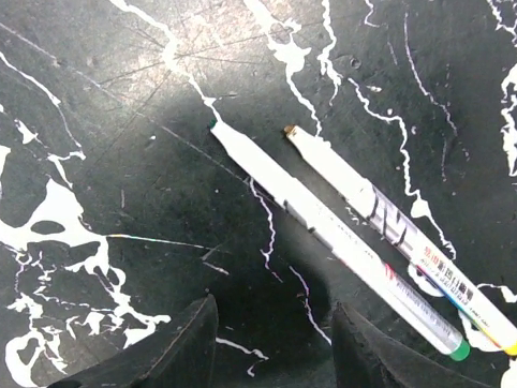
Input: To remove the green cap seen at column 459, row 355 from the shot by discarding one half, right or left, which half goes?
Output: right
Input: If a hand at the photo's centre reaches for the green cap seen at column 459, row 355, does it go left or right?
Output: right
